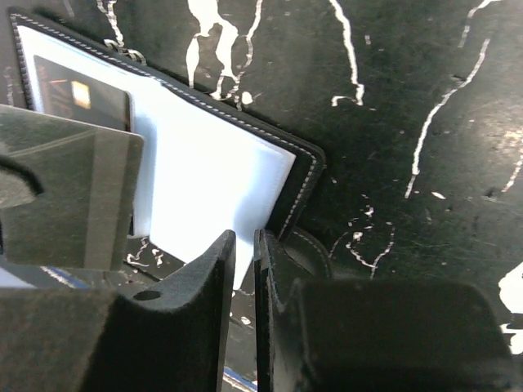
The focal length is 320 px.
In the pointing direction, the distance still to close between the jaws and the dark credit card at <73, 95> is 0.047 meters.
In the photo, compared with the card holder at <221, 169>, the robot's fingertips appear lower.
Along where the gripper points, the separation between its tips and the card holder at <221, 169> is 0.018 meters.
